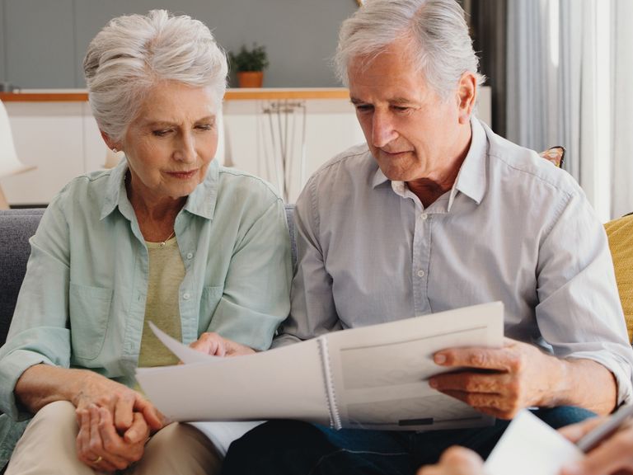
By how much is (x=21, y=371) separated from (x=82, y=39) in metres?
5.21

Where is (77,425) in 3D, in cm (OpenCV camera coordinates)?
(-36, 28, 137)

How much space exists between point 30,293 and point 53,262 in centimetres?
7

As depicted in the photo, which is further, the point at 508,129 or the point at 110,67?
the point at 508,129

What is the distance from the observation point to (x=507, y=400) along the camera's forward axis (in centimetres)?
116

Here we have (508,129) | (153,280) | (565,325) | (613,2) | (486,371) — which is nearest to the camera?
(486,371)

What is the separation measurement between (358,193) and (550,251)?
364 mm

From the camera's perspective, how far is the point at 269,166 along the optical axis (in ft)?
17.1

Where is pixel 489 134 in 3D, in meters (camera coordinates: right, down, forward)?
(0.31, -0.19, 1.59)

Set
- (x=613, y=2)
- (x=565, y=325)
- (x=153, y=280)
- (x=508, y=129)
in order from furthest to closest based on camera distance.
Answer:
(x=508, y=129) → (x=613, y=2) → (x=153, y=280) → (x=565, y=325)

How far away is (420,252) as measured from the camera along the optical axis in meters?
1.52

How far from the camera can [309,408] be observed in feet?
3.98

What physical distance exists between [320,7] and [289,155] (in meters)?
1.67

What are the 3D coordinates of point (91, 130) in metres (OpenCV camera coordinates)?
(-1.26, -0.60, 5.13)

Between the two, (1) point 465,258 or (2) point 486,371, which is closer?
(2) point 486,371

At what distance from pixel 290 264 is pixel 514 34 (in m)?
4.08

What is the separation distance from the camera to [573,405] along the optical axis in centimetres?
128

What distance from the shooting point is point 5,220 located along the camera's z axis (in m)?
1.87

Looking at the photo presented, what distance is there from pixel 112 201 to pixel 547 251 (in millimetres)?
781

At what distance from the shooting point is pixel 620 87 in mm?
3889

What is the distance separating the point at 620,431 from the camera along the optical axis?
0.76 metres

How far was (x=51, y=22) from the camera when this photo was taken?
6234mm
